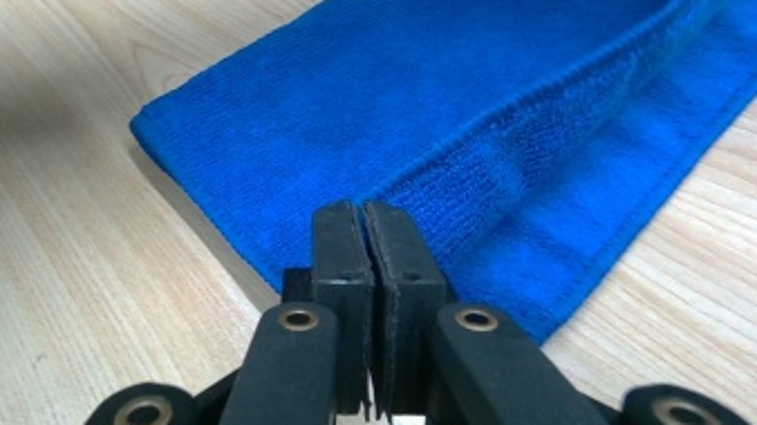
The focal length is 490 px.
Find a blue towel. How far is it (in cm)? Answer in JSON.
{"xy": [498, 48], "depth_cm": 20.0}
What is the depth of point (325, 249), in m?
0.087
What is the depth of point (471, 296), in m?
0.133
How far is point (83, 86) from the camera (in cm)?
20.4
